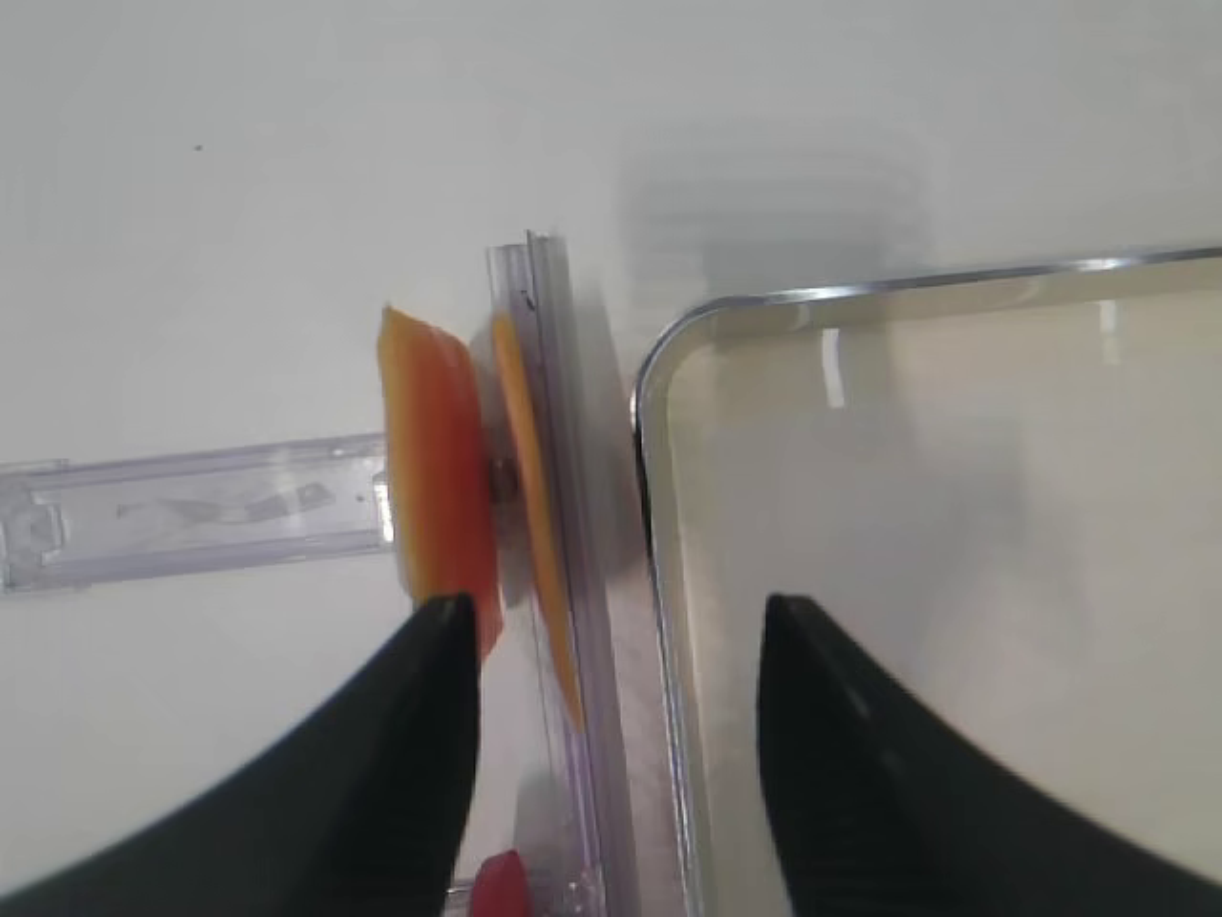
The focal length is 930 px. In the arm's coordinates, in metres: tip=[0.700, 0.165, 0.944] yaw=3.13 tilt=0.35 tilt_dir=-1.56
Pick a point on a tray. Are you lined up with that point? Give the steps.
Tray: pixel (974, 459)
Going straight down, the gripper lands at: (615, 500)
Gap right in the picture ≈ 0.106 m
Gap up in the picture ≈ 0.011 m
Picture right, in the arm's axes = (cos(yaw), sin(yaw)) = (cos(3.13), sin(3.13)) = (-1.000, 0.012)
Picture up, in the arm's axes = (-sin(yaw), cos(yaw)) = (-0.012, -1.000)
Move = gap right × picture right + gap up × picture up = 0.106 × (-1.000, 0.012) + 0.011 × (-0.012, -1.000) = (-0.106, -0.010) m
Goal = tip + move = (0.700, 0.165) + (-0.106, -0.010) = (0.594, 0.155) m
Distance to move = √((-0.106)² + (-0.010)²) = 0.106 m
Lined up (within 0.02 m)? 0.106 ≥ 0.02, so no
